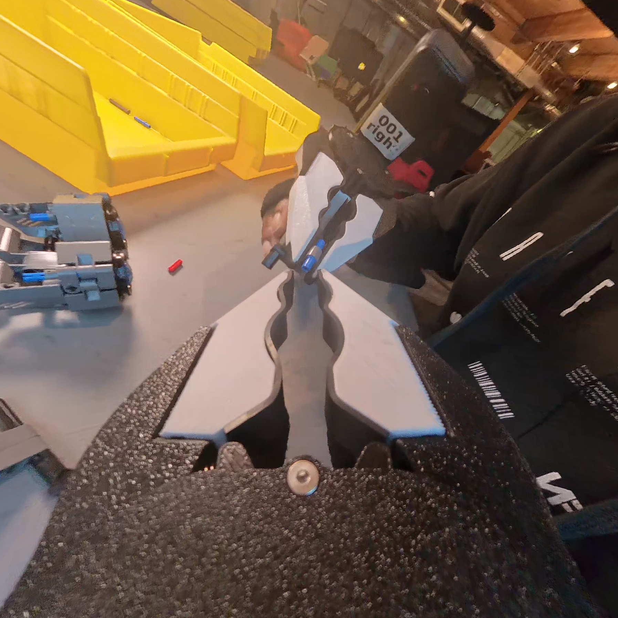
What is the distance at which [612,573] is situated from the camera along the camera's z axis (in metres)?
0.149

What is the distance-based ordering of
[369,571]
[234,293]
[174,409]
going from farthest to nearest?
[234,293]
[174,409]
[369,571]

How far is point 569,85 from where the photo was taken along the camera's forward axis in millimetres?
4509

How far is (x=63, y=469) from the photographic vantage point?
0.407 feet

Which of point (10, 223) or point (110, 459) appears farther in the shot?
point (10, 223)

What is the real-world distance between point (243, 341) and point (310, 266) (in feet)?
0.234

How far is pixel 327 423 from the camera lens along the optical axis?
8.09 inches

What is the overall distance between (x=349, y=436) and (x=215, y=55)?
69.5cm

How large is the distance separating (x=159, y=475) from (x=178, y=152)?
307mm

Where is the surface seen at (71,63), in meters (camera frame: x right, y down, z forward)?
(-0.152, -0.157, 0.175)

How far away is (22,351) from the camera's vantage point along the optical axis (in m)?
0.151

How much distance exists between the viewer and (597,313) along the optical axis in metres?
0.188

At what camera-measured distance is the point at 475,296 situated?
280 mm

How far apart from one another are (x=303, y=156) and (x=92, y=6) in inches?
15.73

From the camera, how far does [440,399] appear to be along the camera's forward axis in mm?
72

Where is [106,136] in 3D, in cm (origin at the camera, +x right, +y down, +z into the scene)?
(-23.5, -20.1, 32.0)

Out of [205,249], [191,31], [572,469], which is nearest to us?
[572,469]

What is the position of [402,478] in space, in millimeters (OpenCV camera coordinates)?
(18, 32, 53)

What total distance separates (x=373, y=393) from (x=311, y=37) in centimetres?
356.4

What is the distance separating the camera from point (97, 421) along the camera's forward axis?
0.481 ft

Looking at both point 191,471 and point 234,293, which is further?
point 234,293

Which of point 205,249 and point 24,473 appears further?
point 205,249

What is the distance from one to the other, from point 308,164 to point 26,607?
0.201 m
